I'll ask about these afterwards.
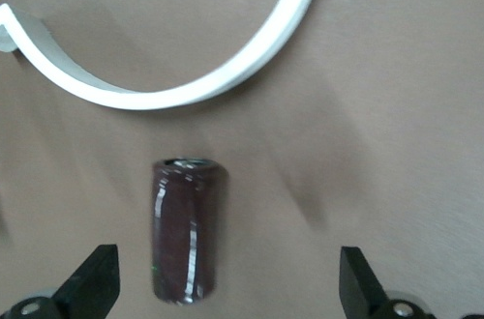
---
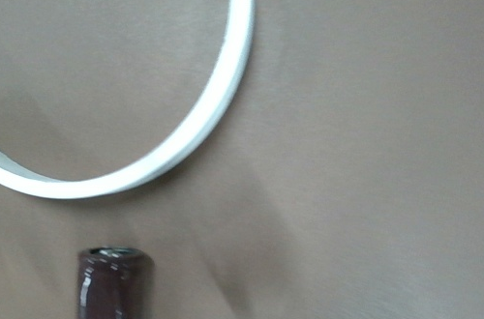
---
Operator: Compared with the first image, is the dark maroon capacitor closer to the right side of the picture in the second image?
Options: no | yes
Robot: no
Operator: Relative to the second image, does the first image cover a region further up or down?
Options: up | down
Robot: down
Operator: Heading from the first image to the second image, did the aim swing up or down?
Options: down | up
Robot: up
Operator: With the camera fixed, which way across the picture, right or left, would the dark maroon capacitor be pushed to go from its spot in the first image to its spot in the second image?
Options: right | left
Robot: left
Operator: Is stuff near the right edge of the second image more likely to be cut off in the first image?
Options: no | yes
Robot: yes
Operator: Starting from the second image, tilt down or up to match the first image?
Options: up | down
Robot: down
